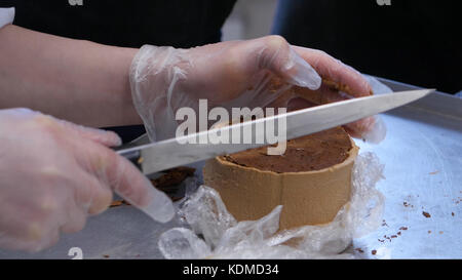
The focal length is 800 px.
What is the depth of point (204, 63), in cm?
74.5
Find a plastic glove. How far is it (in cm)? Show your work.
Pixel: (231, 79)
Opposite edges: (132, 85), (358, 73)
Size in pixels = √((358 − 132)² + (85 − 73)²) = 226 px
Actual size ≈ 21.4 cm
Distance from the camera = focal length × actual size ÷ size in pixels = 800 × 21.4 ÷ 226 = 75.8 cm
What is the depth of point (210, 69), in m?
0.74
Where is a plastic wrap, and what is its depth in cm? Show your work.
Pixel: (265, 231)
Opposite edges: (158, 245), (382, 208)
Size in pixels = √((382 − 158)² + (245 − 208)²) = 227 px
Actual size ≈ 19.7 cm
Distance from the camera = focal length × actual size ÷ size in pixels = 800 × 19.7 ÷ 227 = 69.4 cm
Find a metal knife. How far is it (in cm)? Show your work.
Pixel: (296, 129)
Opposite edges: (120, 154), (431, 89)
Size in pixels = √((431 − 120)² + (154 − 89)²) = 318 px
Actual size ≈ 26.4 cm
Distance from the camera = focal length × actual size ÷ size in pixels = 800 × 26.4 ÷ 318 = 66.4 cm
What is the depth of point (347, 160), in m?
0.69
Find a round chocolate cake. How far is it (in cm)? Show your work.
Pixel: (287, 178)
Opposite edges: (207, 185), (351, 168)
Size in pixels = √((351 − 207)² + (185 − 168)²) = 145 px
Actual size ≈ 12.3 cm
Distance from the camera = focal length × actual size ÷ size in pixels = 800 × 12.3 ÷ 145 = 67.9 cm
